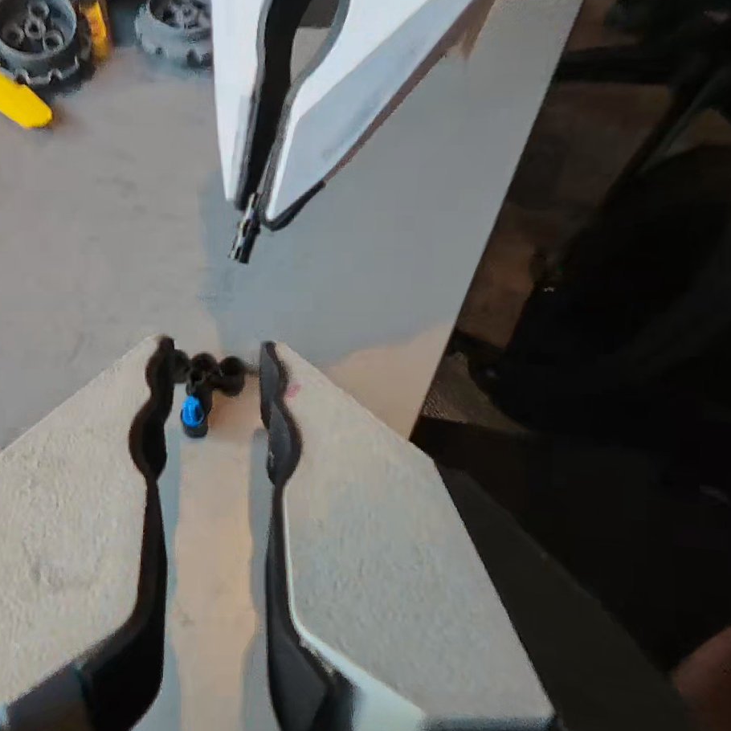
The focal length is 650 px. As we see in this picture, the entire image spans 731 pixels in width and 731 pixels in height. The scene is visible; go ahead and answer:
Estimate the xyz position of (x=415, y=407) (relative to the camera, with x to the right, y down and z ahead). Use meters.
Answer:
(0.012, 0.013, 0.191)

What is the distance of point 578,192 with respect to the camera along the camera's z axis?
3.924 ft

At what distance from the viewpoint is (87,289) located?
0.191 metres

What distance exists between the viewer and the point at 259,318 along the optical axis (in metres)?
0.196

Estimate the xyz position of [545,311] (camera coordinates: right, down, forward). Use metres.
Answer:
(0.193, -0.059, 0.826)

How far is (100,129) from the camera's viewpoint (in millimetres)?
223

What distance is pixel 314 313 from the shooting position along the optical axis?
0.658 ft

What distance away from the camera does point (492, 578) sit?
0.082 metres

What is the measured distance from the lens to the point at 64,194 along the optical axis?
0.207 m

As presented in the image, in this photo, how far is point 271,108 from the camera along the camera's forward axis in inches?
5.59

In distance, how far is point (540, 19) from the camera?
282 millimetres
